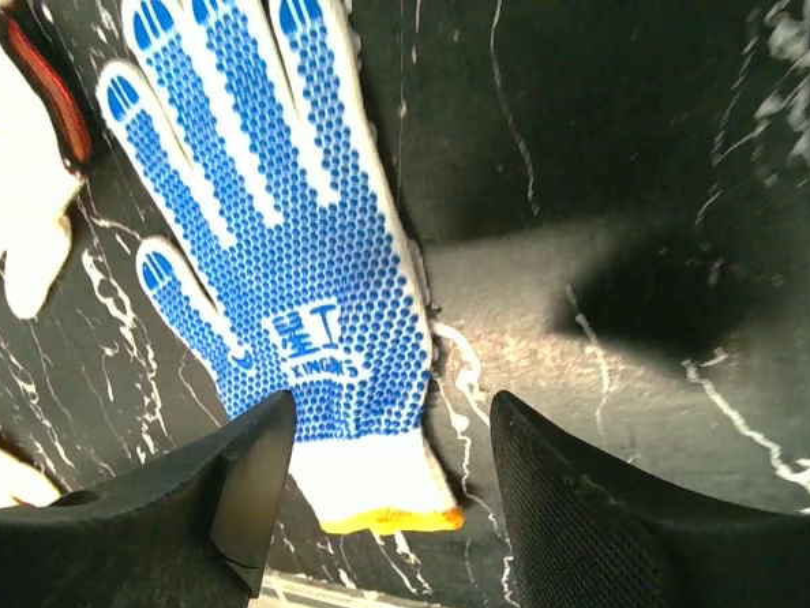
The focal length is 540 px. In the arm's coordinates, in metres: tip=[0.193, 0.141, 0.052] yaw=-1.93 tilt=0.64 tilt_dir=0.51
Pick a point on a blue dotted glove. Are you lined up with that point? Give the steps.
Blue dotted glove: at (239, 126)
Going straight down, the gripper lands at: (457, 341)
Gap right in the picture ~ -0.080 m
Gap up in the picture ~ 0.066 m
Picture right, in the arm's axes = (cos(yaw), sin(yaw)) = (cos(-1.93), sin(-1.93)) = (-0.352, -0.936)
Picture up, in the arm's axes = (-sin(yaw), cos(yaw)) = (0.936, -0.352)
Move = gap right * picture right + gap up * picture up = -0.080 * (-0.352, -0.936) + 0.066 * (0.936, -0.352) = (0.090, 0.052) m
Target = tip + move = (0.193, 0.141) + (0.090, 0.052) = (0.283, 0.193) m
Distance to move = sqrt(0.090**2 + 0.052**2) = 0.104 m
Lined up (within 0.02 m)? 0.104 >= 0.02, so no
